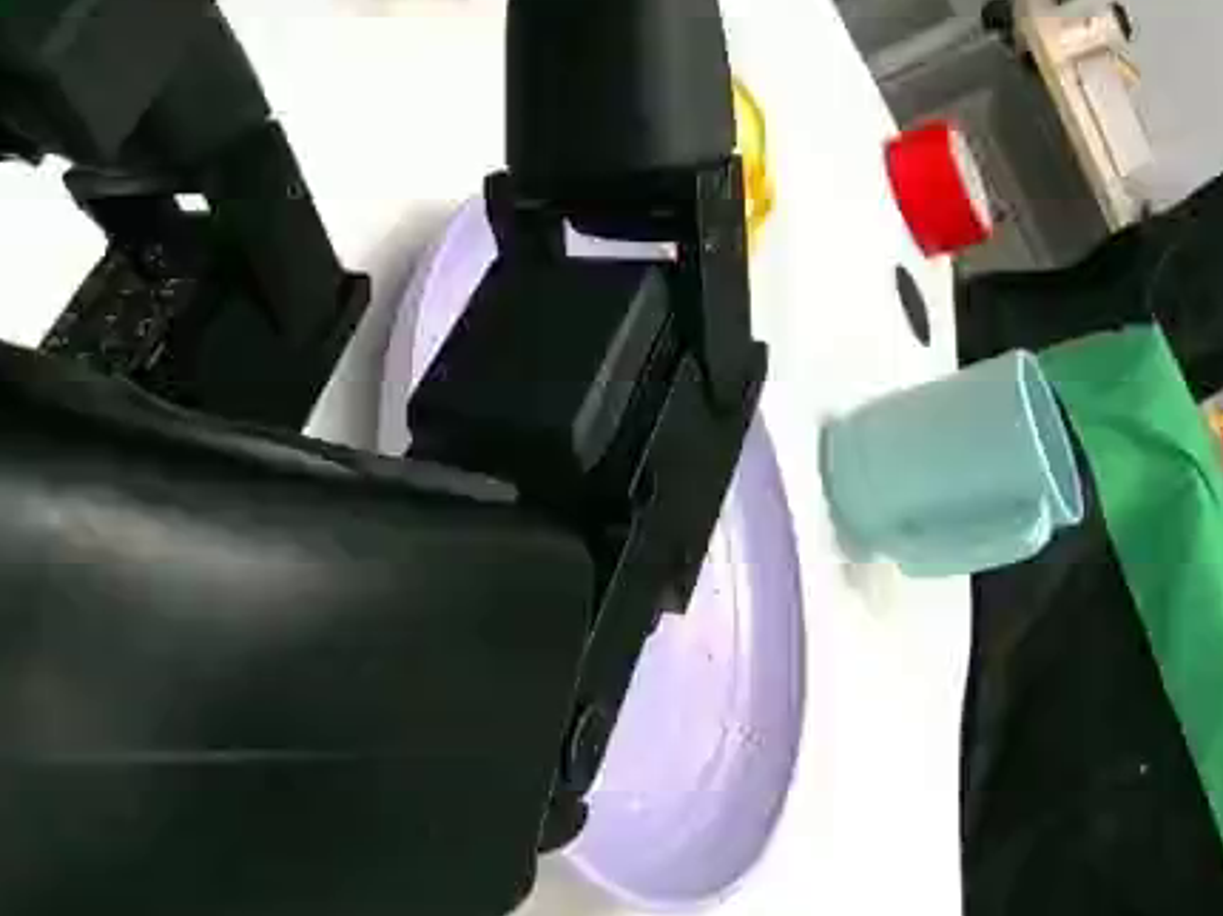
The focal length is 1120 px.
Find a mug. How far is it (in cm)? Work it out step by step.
Location: (948, 465)
Edge pixels: (834, 519), (1070, 438)
Span in the image = √((1070 - 834)² + (519 - 438)²) = 250 px
Real span ≈ 11.3 cm
Distance = focal length × real span / span in the image = 1120 × 11.3 / 250 = 50.6 cm
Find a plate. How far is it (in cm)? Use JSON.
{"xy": [721, 749], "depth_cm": 32.9}
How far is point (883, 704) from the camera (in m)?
0.479
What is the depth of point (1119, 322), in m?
1.489
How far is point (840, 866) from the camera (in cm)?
39.7
